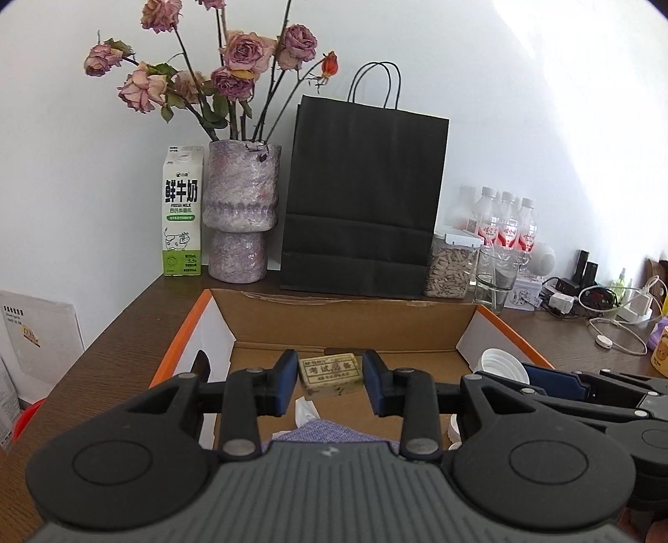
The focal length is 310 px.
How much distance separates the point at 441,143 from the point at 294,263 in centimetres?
32.3

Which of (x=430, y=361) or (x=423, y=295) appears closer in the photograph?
(x=430, y=361)

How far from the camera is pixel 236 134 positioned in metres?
0.44

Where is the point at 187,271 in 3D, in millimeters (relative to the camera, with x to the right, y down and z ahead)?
(-264, -14, 531)

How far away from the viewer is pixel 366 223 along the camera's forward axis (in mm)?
515

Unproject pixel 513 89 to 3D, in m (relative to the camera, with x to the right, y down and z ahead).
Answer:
(0.427, -0.444, 0.538)

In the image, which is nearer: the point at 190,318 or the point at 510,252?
the point at 190,318

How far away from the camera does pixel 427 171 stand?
48.4cm

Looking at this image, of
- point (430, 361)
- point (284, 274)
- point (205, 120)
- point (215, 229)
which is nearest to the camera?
point (430, 361)

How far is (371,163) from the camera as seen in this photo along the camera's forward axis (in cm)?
48.8

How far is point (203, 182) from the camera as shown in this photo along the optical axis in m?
0.50

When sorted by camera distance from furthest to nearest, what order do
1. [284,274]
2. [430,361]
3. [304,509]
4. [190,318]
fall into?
[284,274]
[430,361]
[190,318]
[304,509]

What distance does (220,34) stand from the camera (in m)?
0.32

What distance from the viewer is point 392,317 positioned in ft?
1.18

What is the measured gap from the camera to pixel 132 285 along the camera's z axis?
0.63 meters

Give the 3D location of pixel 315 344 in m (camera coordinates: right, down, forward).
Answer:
(-0.018, 0.076, 0.362)

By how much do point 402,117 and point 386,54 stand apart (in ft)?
0.61

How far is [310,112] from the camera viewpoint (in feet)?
1.50

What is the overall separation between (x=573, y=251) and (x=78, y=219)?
1.31 metres

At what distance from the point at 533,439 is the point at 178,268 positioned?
0.57 metres

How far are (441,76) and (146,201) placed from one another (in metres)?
0.68

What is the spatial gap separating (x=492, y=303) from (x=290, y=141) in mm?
486
